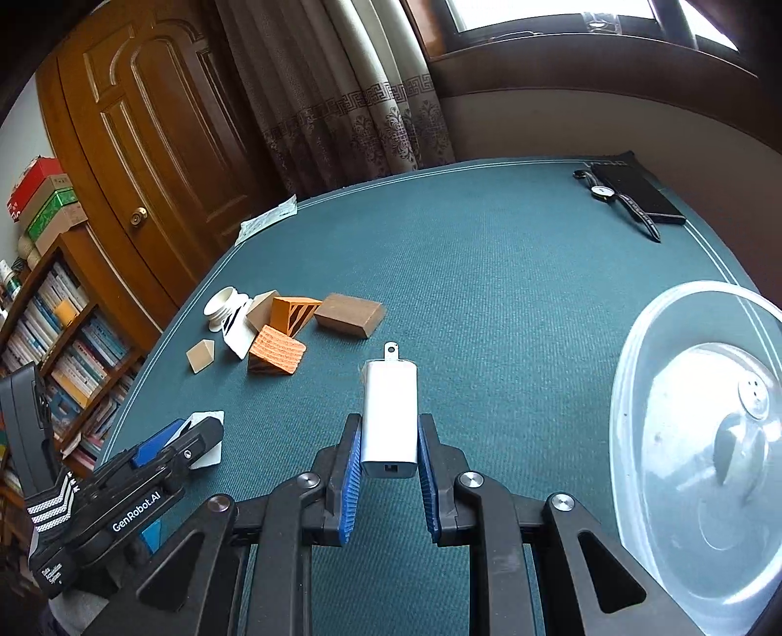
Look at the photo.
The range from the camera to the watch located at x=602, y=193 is 10 inches.
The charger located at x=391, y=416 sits 4 inches from the camera.
